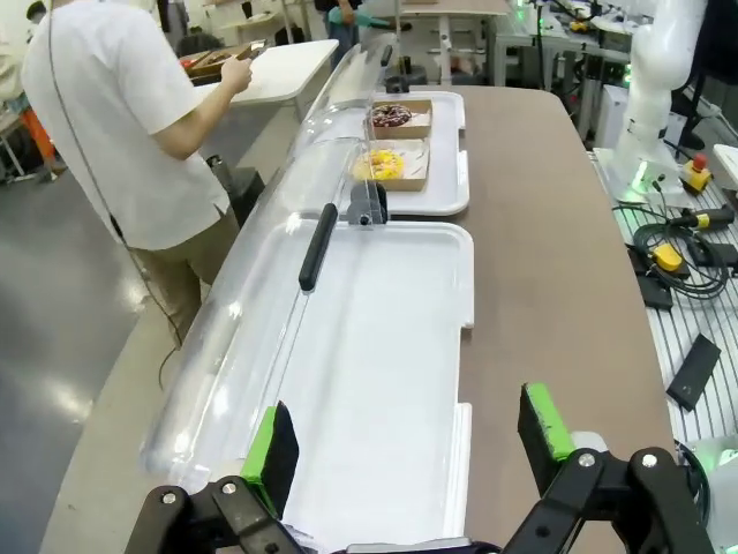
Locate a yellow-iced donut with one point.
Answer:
(379, 169)

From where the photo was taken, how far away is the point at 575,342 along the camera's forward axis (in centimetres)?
47.4

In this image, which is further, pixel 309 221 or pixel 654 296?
pixel 654 296

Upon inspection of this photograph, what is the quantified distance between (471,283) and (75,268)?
2.523 meters

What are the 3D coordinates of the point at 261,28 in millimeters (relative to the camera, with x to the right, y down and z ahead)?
(-1033, -2462, 3455)

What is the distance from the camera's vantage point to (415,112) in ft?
2.890

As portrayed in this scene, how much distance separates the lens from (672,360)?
22.83 inches

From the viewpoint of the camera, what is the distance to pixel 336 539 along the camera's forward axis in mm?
342

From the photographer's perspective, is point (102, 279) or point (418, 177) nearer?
point (418, 177)

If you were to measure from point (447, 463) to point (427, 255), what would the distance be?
0.975 feet

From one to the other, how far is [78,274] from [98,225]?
45.7cm

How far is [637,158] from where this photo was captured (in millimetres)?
798

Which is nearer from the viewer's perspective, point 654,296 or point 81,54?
point 81,54

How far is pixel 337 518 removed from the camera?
0.361 meters

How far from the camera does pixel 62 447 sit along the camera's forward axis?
4.489 feet

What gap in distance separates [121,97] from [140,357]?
138.1cm

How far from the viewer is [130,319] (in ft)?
5.962

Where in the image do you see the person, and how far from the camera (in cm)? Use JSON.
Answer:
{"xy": [110, 127], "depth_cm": 62.5}

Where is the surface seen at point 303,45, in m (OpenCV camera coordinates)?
(-0.252, -0.935, 1.461)

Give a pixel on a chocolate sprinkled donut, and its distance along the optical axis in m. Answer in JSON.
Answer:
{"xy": [389, 114], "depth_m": 0.817}
